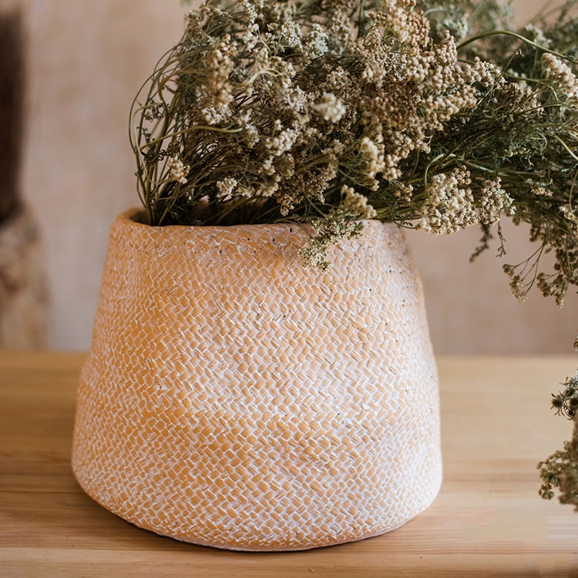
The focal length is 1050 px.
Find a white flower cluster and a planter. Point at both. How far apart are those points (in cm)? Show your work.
White flower cluster: pixel (448, 203), depth ≈ 51.2 cm
Planter: pixel (257, 387), depth ≈ 55.1 cm
Gap across the image ≈ 13.3 cm
Depth gap = 55.1 − 51.2 = 3.9 cm
Total distance = √(gap across the image² + depth gap²) = √(13.3² + 3.9²) = 13.9 cm
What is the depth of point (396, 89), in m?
0.512
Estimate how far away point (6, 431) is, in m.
0.723
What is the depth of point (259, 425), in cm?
54.6
